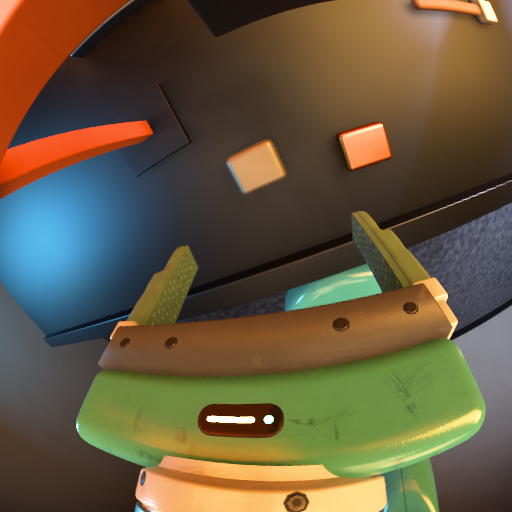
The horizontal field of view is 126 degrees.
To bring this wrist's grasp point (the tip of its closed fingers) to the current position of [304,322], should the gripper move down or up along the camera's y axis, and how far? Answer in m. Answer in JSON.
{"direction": "down", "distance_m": 0.028}

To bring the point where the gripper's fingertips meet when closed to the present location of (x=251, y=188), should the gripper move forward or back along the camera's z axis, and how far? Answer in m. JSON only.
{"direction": "forward", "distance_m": 0.191}

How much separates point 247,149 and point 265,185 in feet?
0.201

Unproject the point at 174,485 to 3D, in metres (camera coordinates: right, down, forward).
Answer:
(-0.014, 0.040, 0.024)

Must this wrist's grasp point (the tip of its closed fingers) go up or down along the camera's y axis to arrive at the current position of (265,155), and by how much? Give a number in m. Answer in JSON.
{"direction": "up", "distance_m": 0.136}

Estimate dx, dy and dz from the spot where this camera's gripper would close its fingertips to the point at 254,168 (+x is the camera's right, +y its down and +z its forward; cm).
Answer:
(-1.1, -12.0, 17.4)

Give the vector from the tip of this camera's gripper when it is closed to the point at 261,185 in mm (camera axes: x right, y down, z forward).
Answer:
(-1, -97, 188)

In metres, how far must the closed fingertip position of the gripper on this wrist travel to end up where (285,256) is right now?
0.293

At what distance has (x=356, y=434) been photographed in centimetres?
3.2

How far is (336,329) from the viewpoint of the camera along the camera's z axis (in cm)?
5.5

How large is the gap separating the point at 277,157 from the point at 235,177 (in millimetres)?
70

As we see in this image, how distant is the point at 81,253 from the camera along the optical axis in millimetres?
472

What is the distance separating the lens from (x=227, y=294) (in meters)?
0.466

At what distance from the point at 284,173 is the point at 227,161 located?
0.286 feet

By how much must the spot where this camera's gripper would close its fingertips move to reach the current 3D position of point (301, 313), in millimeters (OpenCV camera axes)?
(4, 26, -89)

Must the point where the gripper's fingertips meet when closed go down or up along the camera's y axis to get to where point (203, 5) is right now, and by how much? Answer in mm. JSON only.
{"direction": "up", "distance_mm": 58}

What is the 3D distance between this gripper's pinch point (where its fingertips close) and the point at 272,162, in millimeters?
210

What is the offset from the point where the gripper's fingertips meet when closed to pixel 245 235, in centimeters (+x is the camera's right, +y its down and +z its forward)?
(-2.8, -2.8, 27.2)

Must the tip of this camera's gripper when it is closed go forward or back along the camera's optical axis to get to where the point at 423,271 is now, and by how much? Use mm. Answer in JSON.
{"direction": "back", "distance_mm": 75}

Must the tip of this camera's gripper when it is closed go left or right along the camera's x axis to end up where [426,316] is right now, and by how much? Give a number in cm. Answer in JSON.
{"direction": "right", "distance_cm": 3.6}
